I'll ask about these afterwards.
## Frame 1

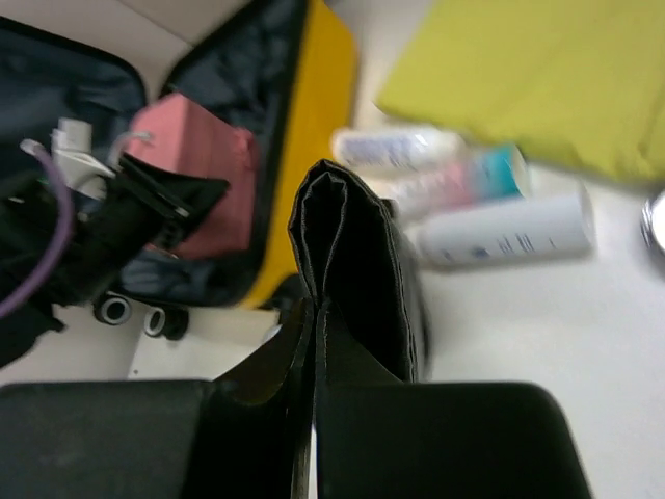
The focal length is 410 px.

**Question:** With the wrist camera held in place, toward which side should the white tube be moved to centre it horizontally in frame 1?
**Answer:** Left

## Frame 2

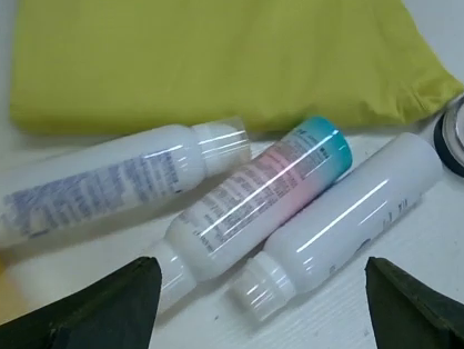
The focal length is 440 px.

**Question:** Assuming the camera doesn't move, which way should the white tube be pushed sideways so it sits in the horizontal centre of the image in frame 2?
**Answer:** Left

